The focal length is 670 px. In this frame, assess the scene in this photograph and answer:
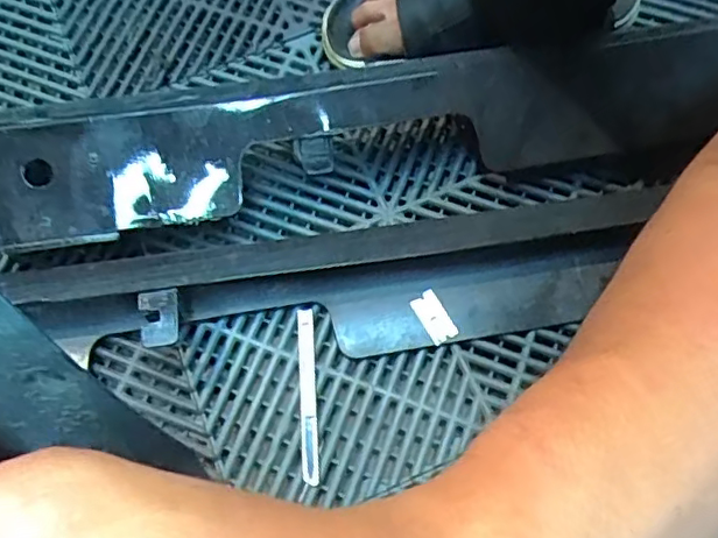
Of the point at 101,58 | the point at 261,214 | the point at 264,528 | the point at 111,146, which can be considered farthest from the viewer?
the point at 101,58

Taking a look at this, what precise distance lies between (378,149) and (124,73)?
0.25 metres

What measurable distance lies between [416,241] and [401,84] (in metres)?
0.12

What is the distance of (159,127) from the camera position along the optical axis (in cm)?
50.3

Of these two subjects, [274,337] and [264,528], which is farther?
[274,337]

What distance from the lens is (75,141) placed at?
49.7cm

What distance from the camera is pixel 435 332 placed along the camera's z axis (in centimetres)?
52.6

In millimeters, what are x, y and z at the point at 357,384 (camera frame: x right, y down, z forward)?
(-1, 89, 515)

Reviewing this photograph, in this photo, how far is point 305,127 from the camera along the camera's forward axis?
0.52 metres

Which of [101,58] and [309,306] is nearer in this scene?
[309,306]

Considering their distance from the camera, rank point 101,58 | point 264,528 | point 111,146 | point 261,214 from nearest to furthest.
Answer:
1. point 264,528
2. point 111,146
3. point 261,214
4. point 101,58

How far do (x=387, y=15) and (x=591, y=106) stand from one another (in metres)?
0.18

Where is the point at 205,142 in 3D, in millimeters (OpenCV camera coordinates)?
(-118, -97, 514)

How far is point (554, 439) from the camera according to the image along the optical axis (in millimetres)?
154

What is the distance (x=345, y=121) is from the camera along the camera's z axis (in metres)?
0.52

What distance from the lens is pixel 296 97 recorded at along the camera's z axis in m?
0.52

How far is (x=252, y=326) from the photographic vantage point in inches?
20.81

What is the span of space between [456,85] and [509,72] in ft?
0.15

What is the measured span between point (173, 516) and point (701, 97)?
1.794 feet

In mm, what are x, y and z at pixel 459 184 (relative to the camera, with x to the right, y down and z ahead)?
(86, -72, 570)

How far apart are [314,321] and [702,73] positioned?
14.46 inches

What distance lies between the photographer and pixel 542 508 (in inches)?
5.37

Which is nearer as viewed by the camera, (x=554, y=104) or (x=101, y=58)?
(x=554, y=104)
